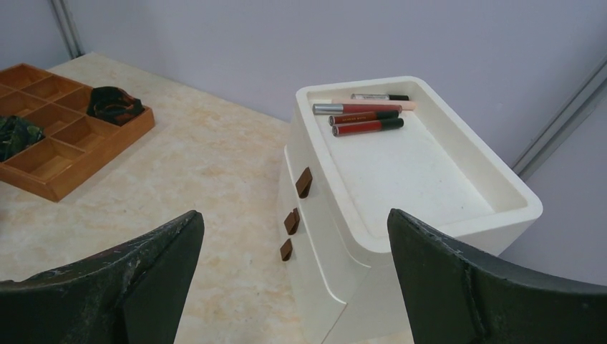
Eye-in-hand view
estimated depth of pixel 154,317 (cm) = 9.8
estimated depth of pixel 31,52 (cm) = 80.2
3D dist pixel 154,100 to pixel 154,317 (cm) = 79.0
